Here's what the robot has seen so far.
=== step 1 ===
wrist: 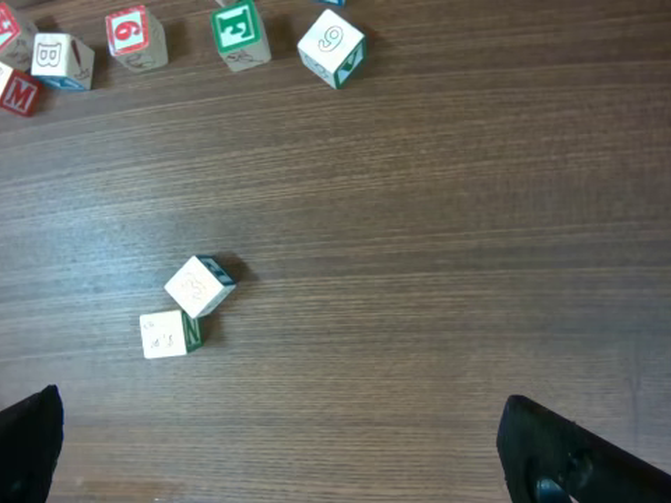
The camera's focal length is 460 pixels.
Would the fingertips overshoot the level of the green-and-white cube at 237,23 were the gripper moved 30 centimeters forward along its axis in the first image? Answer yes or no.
yes

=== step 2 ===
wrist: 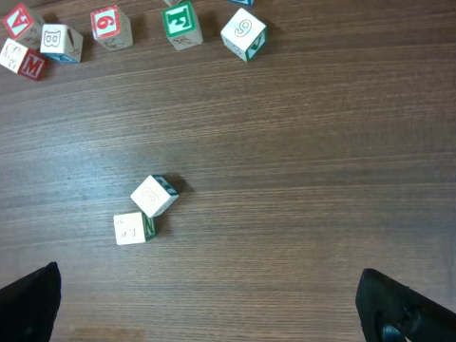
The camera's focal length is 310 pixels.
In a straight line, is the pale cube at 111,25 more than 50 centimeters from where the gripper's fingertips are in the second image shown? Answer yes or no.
no

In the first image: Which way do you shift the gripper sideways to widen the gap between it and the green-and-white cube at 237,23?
right

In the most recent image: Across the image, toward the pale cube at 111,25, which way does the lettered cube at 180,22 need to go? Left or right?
left

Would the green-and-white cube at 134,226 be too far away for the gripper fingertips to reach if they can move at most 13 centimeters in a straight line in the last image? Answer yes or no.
yes

